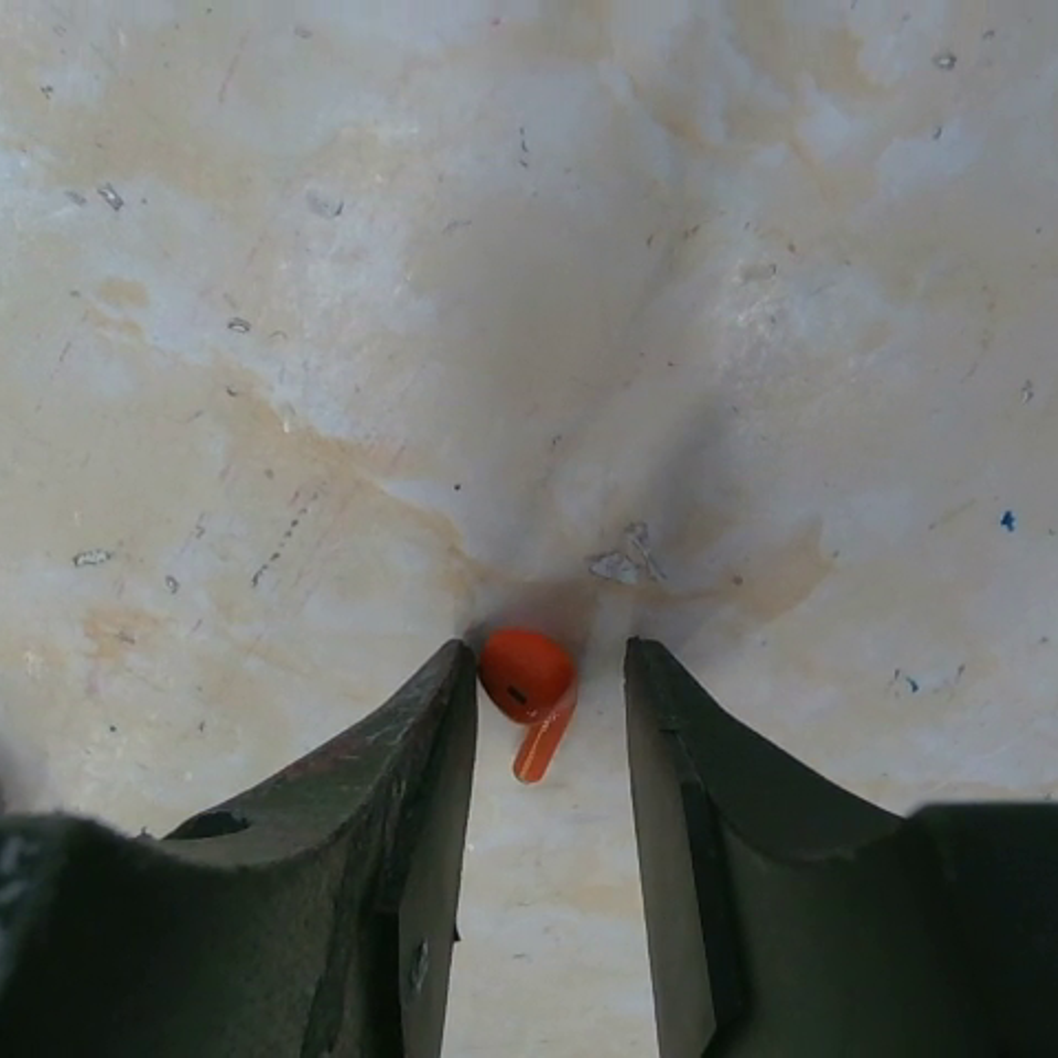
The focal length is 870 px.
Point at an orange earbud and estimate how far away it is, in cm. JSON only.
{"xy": [525, 671], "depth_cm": 14.8}
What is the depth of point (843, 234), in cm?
11.8
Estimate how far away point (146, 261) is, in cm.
11.8
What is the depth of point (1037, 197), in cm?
11.5
